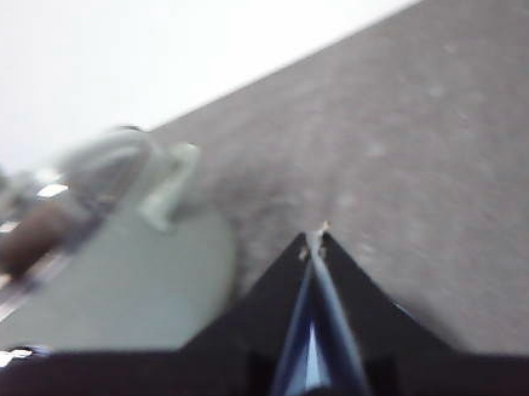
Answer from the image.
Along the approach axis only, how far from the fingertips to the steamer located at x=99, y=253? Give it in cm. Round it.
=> approx. 18 cm
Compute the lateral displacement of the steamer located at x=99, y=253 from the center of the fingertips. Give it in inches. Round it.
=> left by 5 in
